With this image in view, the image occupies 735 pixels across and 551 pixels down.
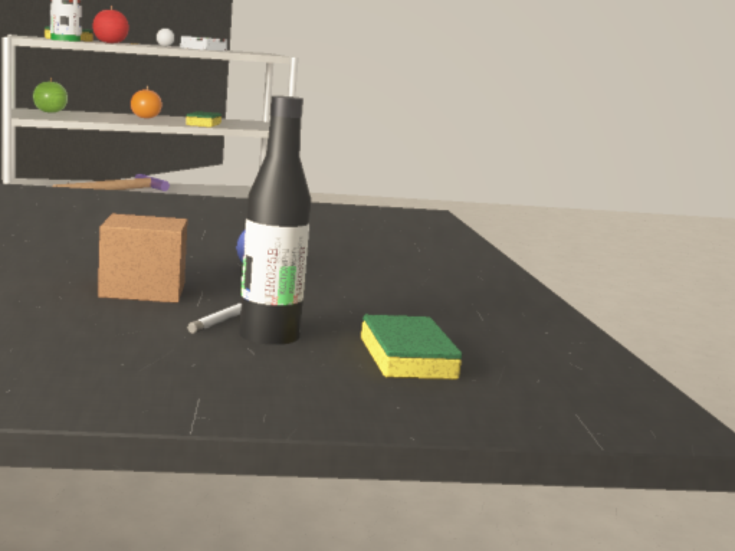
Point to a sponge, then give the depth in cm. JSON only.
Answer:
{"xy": [410, 347], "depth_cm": 81.3}

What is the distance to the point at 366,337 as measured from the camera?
879 millimetres

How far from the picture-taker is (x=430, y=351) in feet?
2.65

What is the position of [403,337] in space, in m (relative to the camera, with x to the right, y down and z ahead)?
(0.033, 0.057, 0.839)

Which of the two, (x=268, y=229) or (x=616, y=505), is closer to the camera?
(x=268, y=229)

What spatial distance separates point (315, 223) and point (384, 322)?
22.65 inches

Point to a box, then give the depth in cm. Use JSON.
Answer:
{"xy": [143, 258], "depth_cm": 93.5}

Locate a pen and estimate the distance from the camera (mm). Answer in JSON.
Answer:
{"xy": [215, 318], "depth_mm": 887}

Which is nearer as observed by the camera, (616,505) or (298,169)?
(298,169)

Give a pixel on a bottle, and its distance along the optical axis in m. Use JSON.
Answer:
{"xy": [276, 233], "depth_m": 0.828}

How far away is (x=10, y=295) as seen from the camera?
91.6 cm

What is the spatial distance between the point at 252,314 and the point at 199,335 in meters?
0.06

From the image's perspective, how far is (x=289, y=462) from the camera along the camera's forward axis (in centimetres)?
66.3

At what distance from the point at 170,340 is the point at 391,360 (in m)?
0.21

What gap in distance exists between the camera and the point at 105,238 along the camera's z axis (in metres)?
0.93

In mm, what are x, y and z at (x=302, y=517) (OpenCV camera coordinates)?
(-132, 491, 1834)

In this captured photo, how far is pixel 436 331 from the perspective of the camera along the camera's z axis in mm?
866

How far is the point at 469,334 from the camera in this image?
952 mm

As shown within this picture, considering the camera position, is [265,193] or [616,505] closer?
[265,193]

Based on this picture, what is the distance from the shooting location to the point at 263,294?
0.84 m

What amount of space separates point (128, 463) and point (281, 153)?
32.2 centimetres
